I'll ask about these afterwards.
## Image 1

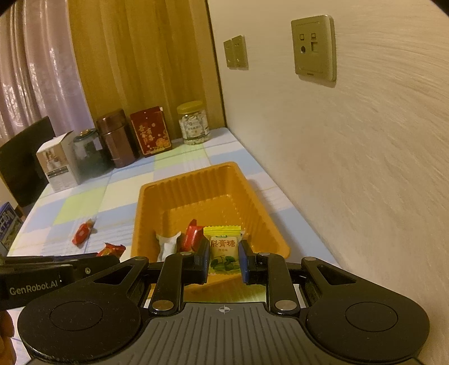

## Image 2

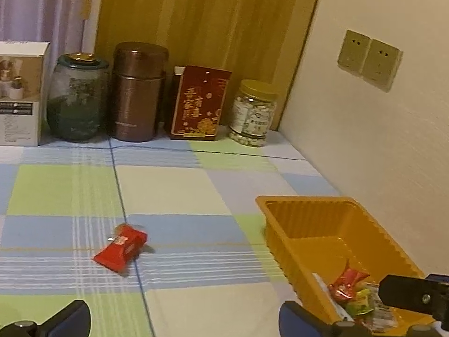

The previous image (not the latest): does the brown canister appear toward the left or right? left
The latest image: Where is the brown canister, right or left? left
